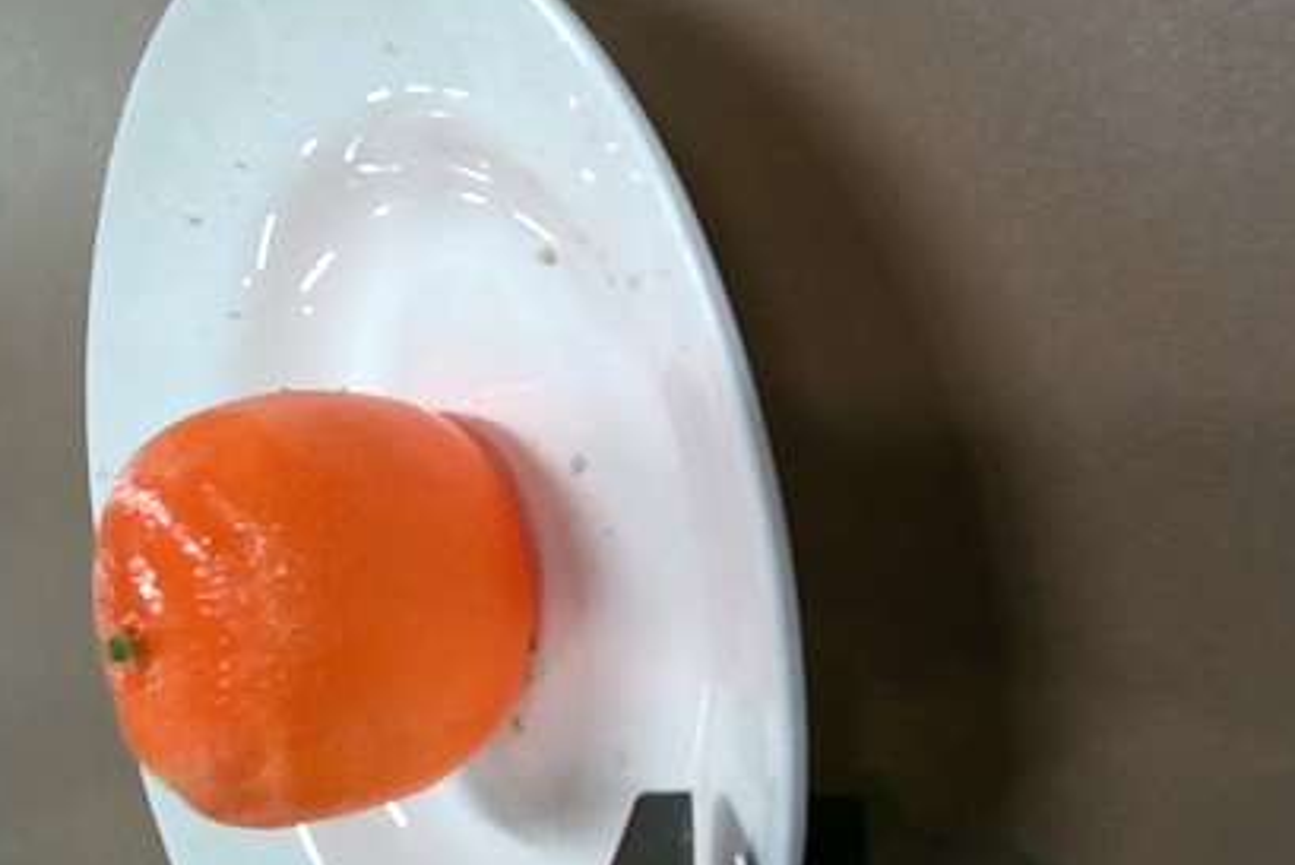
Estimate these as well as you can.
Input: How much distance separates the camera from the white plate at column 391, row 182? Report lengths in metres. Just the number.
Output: 0.222
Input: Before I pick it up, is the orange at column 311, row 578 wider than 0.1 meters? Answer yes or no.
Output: No
